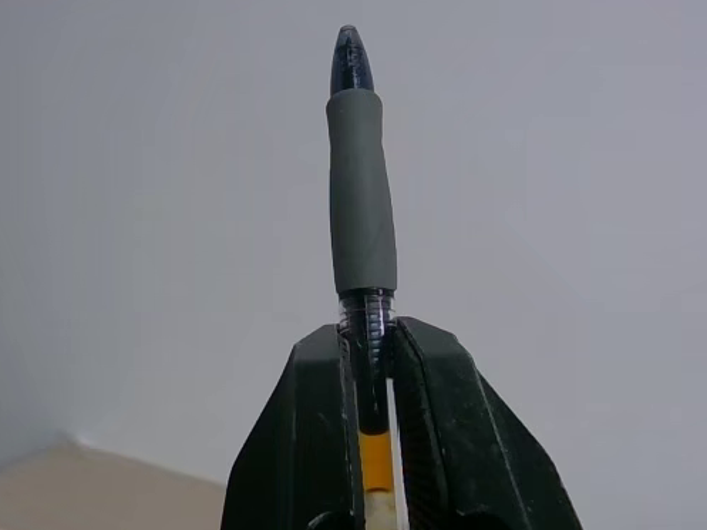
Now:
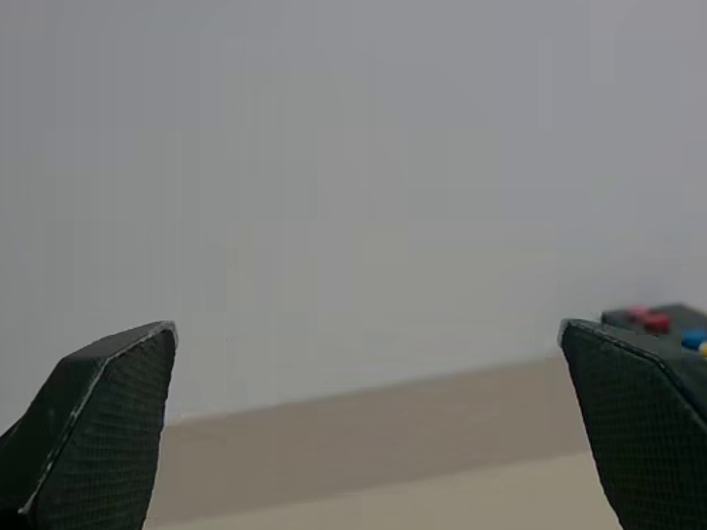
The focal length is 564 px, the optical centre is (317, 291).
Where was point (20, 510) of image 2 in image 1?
on the gripper
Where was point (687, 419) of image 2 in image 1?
on the gripper
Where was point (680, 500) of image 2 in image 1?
on the gripper
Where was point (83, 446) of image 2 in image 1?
on the gripper
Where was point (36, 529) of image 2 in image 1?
on the gripper
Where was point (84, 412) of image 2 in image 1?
on the gripper
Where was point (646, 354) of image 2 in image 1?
on the gripper
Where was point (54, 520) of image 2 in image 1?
on the gripper
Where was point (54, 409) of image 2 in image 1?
on the gripper
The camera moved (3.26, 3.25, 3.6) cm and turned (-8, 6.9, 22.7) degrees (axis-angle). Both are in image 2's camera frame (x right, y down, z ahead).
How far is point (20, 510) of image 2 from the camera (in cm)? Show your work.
Same point in image 1: it moves with the camera, so can't triangulate
Depth by eye: about 5.6 cm
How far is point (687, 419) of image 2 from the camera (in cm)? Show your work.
Same point in image 1: it moves with the camera, so can't triangulate
Depth by eye: about 6.7 cm
